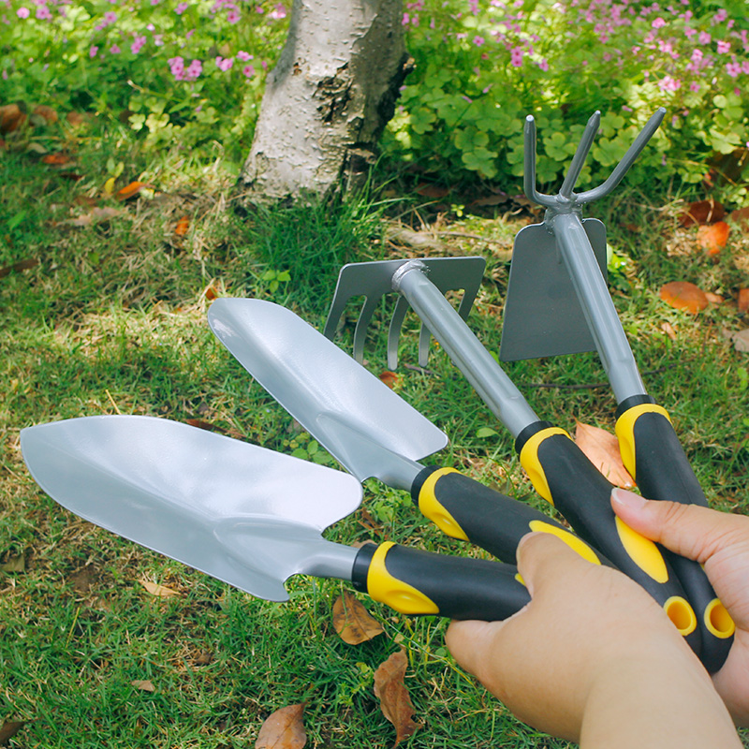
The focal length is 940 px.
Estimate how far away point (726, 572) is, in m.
0.384
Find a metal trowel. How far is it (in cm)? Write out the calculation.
Location: (245, 513)
Edges: (21, 438), (519, 607)
Apparent size = √((519 − 21)² + (607 − 438)²) = 526 px
True size ≈ 26.1 cm
Depth = focal length × true size / apparent size = 940 × 26.1 / 526 = 46.6 cm
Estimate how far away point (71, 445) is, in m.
0.479
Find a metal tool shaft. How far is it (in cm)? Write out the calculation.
Location: (464, 348)
Edges: (401, 268), (524, 427)
Apparent size = √((524 − 401)² + (427 − 268)²) = 201 px
True size ≈ 10.3 cm
Depth = focal length × true size / apparent size = 940 × 10.3 / 201 = 48.2 cm
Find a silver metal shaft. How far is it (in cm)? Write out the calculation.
Location: (598, 307)
Edges: (561, 213), (630, 395)
Apparent size = √((630 − 561)² + (395 − 213)²) = 195 px
True size ≈ 9.6 cm
Depth = focal length × true size / apparent size = 940 × 9.6 / 195 = 46.3 cm
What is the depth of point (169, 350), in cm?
62.9
